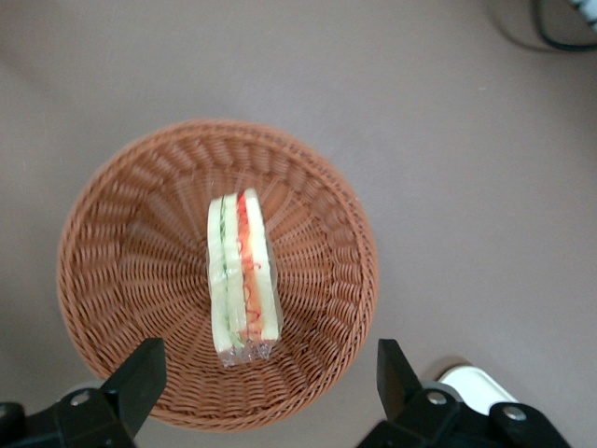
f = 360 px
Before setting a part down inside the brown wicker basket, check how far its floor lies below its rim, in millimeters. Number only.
47

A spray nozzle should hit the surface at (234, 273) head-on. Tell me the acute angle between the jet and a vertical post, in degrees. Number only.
40

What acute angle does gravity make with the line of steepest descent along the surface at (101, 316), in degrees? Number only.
31

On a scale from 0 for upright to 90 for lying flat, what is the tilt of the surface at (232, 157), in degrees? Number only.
33

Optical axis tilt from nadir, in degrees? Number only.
5

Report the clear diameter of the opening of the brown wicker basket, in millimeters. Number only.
274

